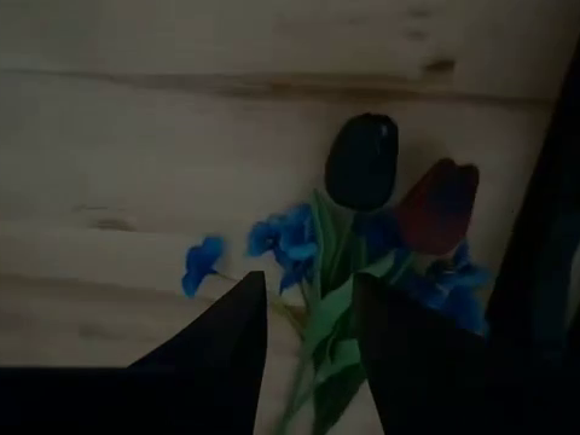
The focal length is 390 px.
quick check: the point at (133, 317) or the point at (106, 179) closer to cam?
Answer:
Of the point at (133, 317) and the point at (106, 179), the lower depth value goes to the point at (106, 179).
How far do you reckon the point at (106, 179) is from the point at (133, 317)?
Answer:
The 3D distance between the point at (106, 179) and the point at (133, 317) comes to 0.102 m.
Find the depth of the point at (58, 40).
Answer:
Looking through the camera, the point at (58, 40) is about 0.194 m away.
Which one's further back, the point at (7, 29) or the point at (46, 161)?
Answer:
Of the point at (7, 29) and the point at (46, 161), the more remote from the camera is the point at (46, 161).
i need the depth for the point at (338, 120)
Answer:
The picture puts the point at (338, 120) at a depth of 0.205 m.
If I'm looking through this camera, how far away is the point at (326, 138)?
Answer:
The point at (326, 138) is at a depth of 0.210 m.
